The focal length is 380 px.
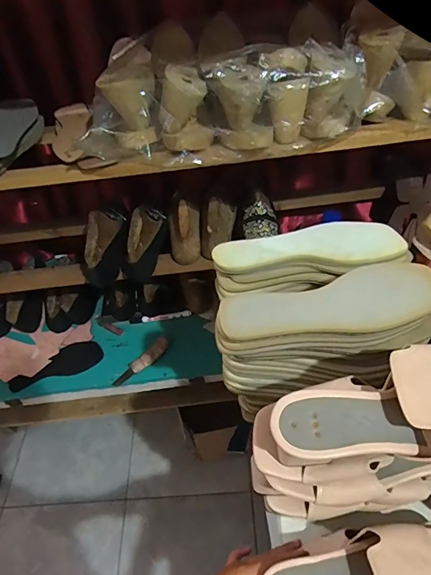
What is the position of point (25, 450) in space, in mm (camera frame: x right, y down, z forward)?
(-658, 564, 1332)

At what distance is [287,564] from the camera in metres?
0.399

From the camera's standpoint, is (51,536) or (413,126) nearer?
(413,126)

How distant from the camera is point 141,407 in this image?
1211 mm

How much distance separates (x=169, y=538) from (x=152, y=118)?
1155 millimetres

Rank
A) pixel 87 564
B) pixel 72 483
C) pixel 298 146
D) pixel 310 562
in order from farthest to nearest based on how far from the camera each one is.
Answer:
pixel 72 483 > pixel 87 564 > pixel 298 146 > pixel 310 562

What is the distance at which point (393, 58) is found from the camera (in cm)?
51.2

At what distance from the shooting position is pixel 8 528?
1.174 m

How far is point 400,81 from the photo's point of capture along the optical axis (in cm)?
51.9

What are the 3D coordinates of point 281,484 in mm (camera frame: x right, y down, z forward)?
(66, 195, 380)

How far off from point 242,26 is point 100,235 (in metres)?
0.490

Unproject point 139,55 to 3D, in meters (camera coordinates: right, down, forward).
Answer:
(-0.114, -0.350, 0.581)

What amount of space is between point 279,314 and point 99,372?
54.3cm

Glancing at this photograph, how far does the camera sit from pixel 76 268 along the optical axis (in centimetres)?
76.9

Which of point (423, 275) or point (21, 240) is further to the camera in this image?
point (21, 240)

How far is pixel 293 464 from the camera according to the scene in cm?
35.8

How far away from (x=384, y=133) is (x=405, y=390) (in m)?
0.407

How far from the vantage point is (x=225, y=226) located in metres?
0.745

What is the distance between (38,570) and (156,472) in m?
0.400

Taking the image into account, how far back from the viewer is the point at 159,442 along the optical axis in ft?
4.319

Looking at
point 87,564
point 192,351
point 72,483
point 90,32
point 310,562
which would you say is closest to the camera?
point 310,562

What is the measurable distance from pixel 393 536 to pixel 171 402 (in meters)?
0.870

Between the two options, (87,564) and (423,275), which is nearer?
(423,275)
